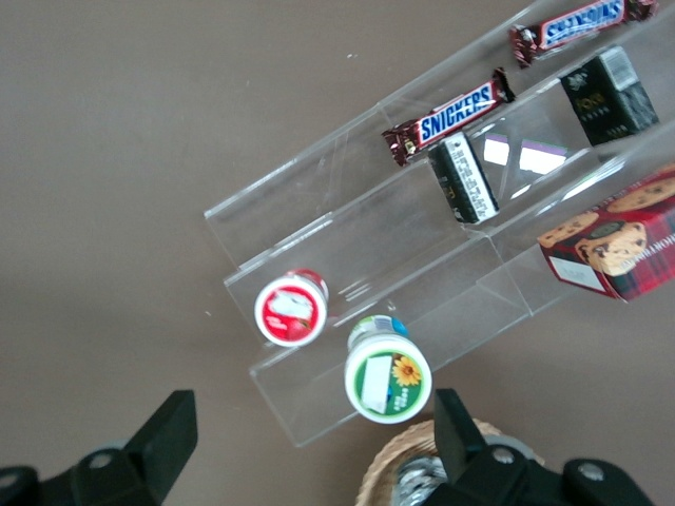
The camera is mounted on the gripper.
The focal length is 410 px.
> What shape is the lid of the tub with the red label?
Round
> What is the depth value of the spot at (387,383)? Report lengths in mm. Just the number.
255
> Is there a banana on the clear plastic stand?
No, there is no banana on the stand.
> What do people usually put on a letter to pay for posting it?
A postage stamp
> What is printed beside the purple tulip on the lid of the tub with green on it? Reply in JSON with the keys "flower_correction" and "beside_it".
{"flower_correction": "The flower is yellow and looks like a sunflower, not a purple tulip", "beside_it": "a blank white rectangle"}
